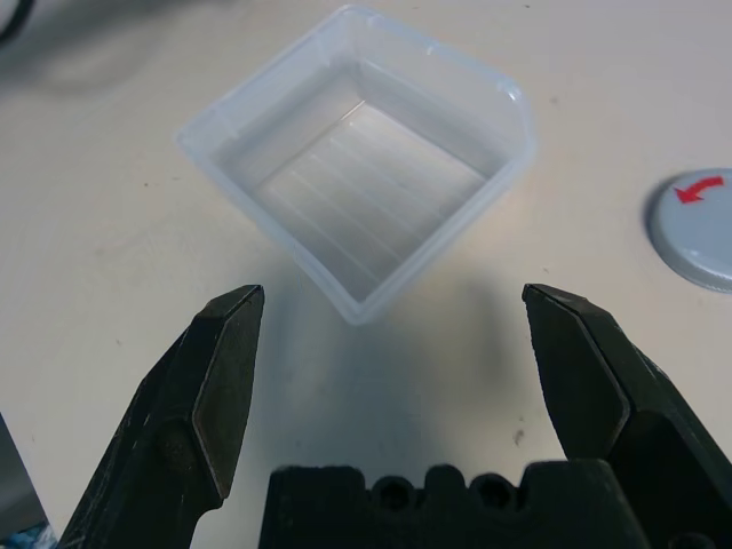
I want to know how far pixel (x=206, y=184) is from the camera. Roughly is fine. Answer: 221 millimeters
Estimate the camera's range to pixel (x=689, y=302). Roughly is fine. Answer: 153 millimeters
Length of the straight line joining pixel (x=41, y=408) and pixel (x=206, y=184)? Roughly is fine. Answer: 119 millimeters
